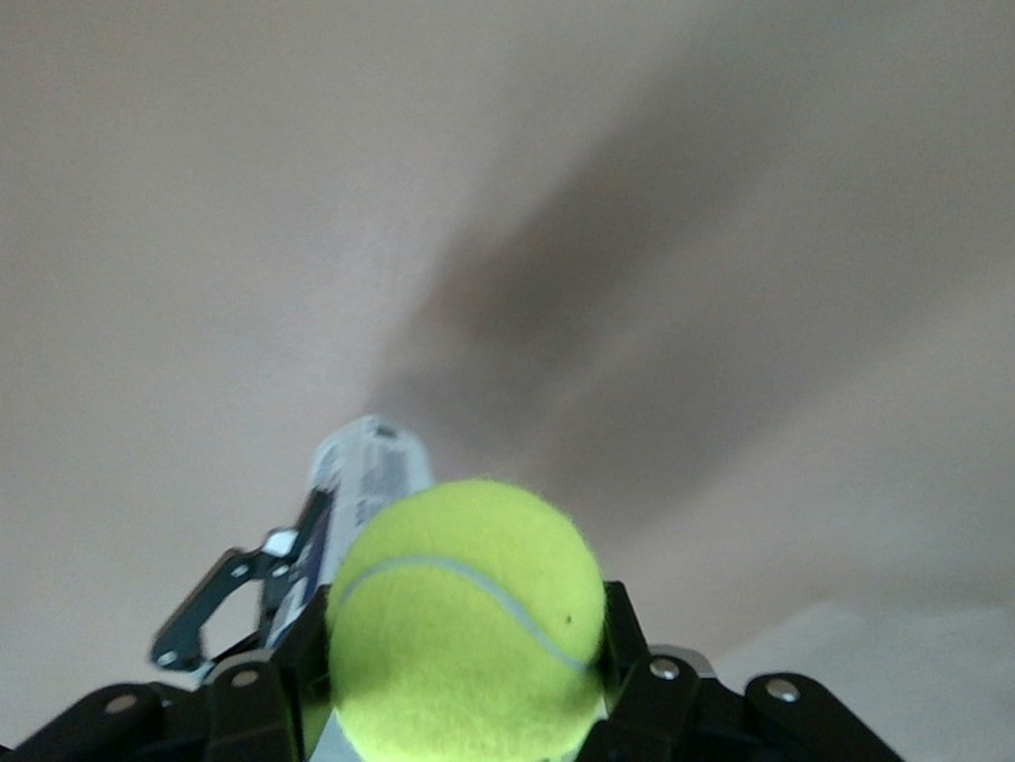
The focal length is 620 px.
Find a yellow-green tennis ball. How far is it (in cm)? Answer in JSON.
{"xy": [467, 602], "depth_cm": 12.0}
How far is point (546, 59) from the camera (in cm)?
32.9
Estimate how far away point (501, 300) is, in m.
0.422
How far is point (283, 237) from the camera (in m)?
0.417
